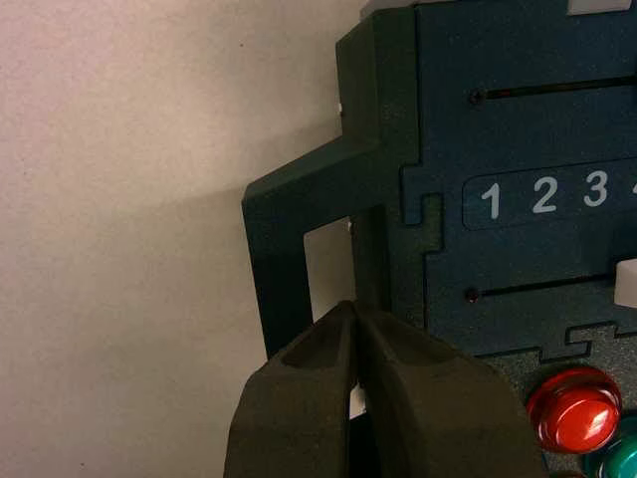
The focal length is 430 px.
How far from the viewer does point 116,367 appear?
0.715 ft

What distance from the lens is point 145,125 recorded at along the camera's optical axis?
18.0 centimetres

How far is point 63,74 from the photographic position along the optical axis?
0.170m

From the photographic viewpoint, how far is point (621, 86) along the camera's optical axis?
0.340 feet

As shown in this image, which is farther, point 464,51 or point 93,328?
point 93,328

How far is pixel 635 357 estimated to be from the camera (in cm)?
13.5

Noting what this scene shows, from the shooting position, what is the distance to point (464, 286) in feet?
0.394

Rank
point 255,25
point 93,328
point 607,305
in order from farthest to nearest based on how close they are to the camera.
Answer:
point 93,328 > point 255,25 > point 607,305

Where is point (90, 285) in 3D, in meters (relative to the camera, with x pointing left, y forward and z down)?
(0.106, 0.202, 0.022)

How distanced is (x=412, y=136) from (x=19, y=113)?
16.2 cm

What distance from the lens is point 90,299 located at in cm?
20.4

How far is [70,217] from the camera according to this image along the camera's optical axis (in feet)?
0.625

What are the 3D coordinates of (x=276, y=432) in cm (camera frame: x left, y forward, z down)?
(0.6, 6.0, 2.7)

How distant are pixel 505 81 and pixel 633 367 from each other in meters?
0.105

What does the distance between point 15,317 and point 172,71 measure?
13.8 cm

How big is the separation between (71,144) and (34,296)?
0.247 ft

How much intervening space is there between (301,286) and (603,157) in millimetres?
86

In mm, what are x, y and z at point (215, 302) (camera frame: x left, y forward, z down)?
(50, 210, 31)

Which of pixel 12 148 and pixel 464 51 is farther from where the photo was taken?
pixel 12 148

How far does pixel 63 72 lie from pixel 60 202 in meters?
0.054

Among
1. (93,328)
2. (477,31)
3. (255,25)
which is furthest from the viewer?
(93,328)

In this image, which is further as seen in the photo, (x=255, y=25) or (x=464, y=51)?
(x=255, y=25)

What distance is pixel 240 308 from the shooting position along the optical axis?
0.698ft
